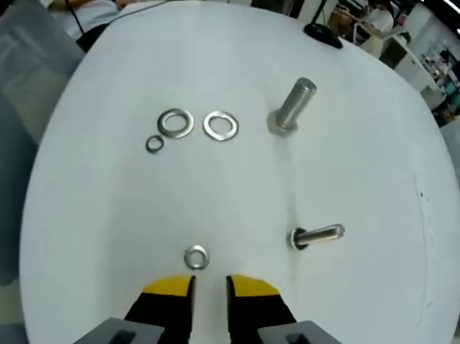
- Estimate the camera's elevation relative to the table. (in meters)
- It's 0.158 m up.
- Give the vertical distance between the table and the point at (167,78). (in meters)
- Its height is 0.000 m.
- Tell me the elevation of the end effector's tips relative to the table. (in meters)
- I'd estimate 0.020 m.
